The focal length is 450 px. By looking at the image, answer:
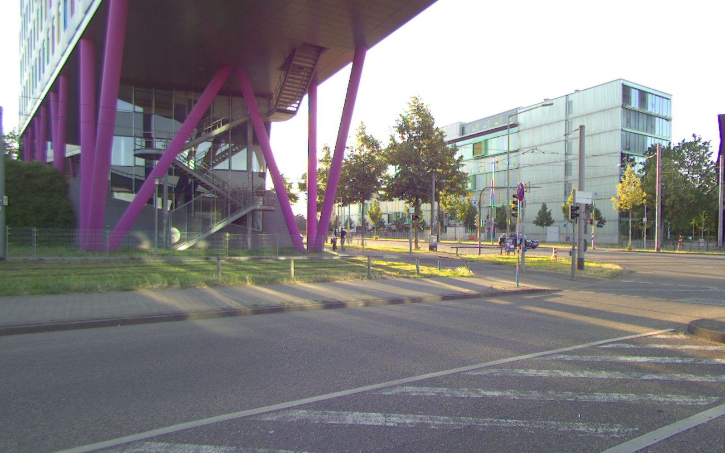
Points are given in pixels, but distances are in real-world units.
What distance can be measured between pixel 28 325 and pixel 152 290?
3368mm

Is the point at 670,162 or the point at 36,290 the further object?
the point at 670,162

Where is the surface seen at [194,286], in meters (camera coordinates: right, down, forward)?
(-4.25, 1.48, 11.58)

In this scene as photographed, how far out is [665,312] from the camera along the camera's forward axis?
8.87 meters

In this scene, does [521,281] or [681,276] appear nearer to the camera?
[521,281]

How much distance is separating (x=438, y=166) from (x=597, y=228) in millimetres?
49907

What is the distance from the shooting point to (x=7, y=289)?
404 inches

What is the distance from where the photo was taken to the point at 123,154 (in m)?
38.5

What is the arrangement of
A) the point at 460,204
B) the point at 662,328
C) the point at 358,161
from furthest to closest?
the point at 460,204 → the point at 358,161 → the point at 662,328

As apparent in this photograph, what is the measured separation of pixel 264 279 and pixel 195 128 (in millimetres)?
21785

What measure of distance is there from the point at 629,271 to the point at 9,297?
20824 mm

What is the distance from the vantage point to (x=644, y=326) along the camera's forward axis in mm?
7426

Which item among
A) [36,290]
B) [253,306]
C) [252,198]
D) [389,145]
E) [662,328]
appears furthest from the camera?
[389,145]

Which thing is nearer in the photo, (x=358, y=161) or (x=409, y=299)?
(x=409, y=299)

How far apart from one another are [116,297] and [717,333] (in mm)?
11245

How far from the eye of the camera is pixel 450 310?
930cm

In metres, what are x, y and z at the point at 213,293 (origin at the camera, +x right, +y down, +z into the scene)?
(-3.50, 1.53, 10.77)

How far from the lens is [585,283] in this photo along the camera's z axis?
592 inches

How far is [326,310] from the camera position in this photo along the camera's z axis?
363 inches

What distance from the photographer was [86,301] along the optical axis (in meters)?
9.31

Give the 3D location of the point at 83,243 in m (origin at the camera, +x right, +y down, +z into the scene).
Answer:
(-15.27, 0.94, 25.52)

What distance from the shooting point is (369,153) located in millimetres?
49016

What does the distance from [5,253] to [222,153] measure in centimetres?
2418
